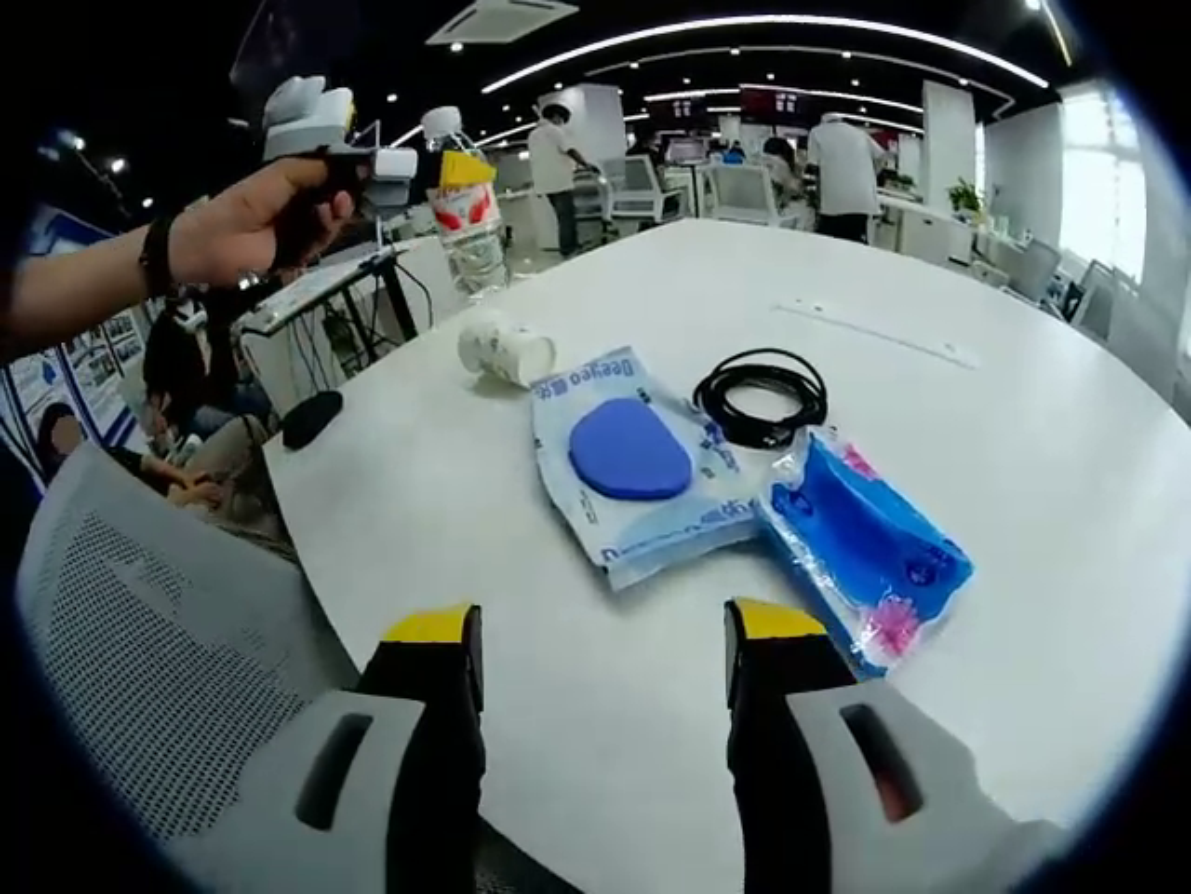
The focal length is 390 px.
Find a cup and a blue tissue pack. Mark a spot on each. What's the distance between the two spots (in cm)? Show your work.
Cup: at (503, 349), depth ≈ 34.8 cm
Blue tissue pack: at (646, 531), depth ≈ 22.1 cm
Difference in the image plane ≈ 17.9 cm
Depth difference = 34.8 − 22.1 = 12.7 cm
Total distance = √(difference in the image plane² + depth difference²) = √(17.9² + 12.7²) = 21.9 cm
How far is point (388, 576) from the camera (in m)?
0.225
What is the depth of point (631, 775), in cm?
12.5
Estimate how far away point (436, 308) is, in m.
1.906
